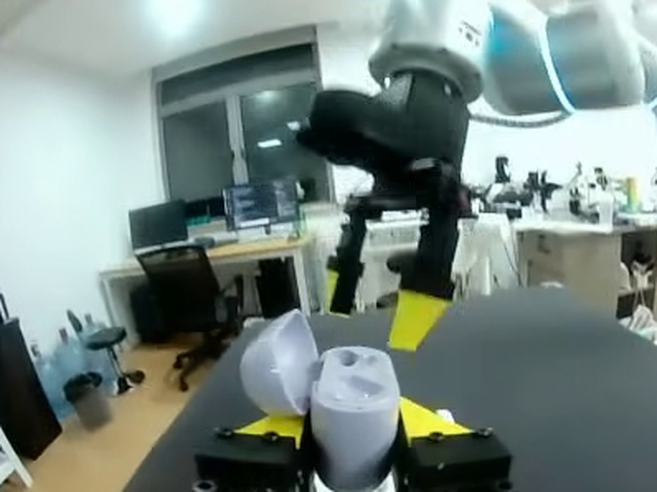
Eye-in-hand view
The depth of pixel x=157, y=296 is 184.5cm.
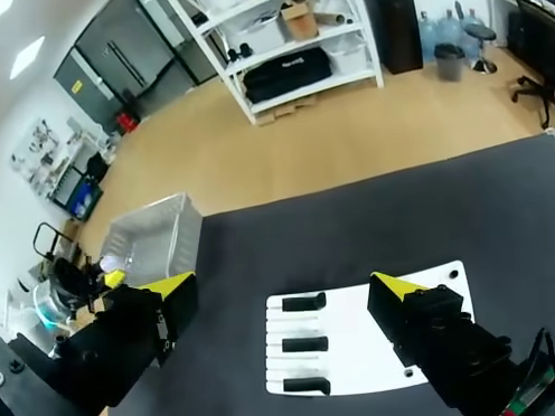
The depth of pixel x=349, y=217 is 37.5cm.
